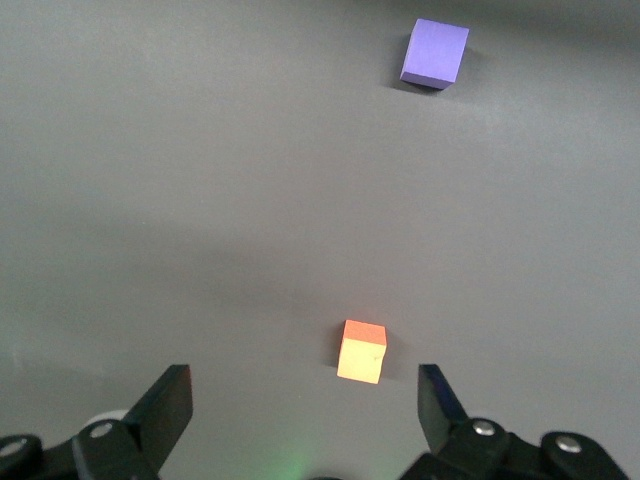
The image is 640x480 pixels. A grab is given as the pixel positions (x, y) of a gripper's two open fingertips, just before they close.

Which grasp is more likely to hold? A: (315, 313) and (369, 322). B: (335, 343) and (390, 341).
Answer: B

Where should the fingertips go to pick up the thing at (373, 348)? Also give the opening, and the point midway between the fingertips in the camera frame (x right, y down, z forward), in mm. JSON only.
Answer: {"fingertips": [[334, 345], [387, 355]], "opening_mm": 80, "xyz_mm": [57, 161, 572]}

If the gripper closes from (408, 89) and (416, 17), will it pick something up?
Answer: Yes

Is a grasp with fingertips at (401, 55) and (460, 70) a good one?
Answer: Yes

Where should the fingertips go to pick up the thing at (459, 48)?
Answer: [[399, 50], [464, 64]]

